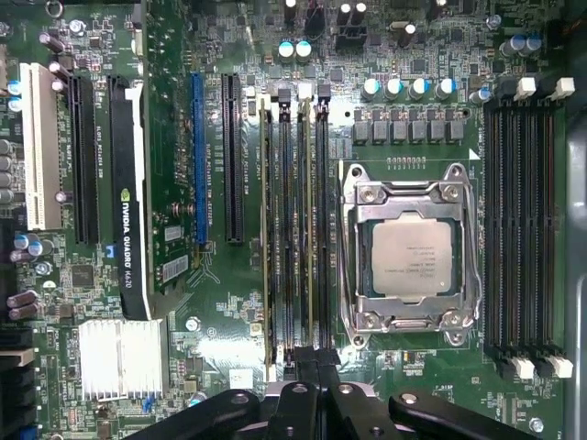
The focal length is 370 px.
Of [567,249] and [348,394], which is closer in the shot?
[348,394]

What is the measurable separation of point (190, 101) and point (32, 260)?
126 millimetres

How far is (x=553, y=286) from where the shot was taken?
0.201 meters

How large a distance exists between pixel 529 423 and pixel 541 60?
0.207 meters

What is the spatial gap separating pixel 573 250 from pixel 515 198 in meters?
0.044

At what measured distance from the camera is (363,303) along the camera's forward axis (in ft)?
0.651

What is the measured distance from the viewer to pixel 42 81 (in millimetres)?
186

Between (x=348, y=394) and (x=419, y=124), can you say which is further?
(x=419, y=124)

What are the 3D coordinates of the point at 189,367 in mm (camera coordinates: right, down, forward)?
(-58, 80, 204)

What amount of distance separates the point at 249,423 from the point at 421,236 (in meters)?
0.137

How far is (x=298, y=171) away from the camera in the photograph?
200 mm

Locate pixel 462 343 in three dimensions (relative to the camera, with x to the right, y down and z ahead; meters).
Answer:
(0.097, 0.067, 0.204)

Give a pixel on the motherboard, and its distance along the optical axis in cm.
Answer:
[211, 321], 20.4 cm

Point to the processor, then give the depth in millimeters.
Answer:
(410,260), 196 millimeters

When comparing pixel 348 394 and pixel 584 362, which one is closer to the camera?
pixel 348 394

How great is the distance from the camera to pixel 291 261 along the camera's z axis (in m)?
0.201

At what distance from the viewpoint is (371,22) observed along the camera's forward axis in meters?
0.199

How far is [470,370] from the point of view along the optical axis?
20.6 centimetres

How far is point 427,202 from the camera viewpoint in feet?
0.645
